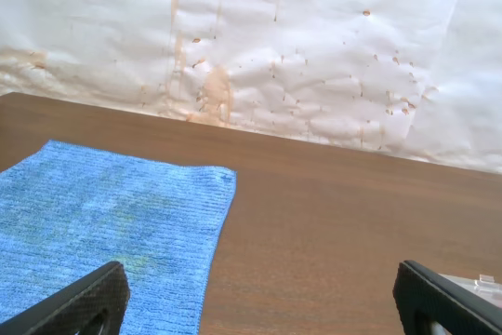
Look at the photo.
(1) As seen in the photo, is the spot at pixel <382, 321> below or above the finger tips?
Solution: below
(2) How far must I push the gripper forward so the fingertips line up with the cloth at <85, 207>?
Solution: 0.214 m
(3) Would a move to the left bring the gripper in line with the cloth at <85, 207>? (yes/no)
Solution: yes
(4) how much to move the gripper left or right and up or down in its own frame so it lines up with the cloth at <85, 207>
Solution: 0.214 m to the left and 0.127 m down
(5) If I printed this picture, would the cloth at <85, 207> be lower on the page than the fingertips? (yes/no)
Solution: no
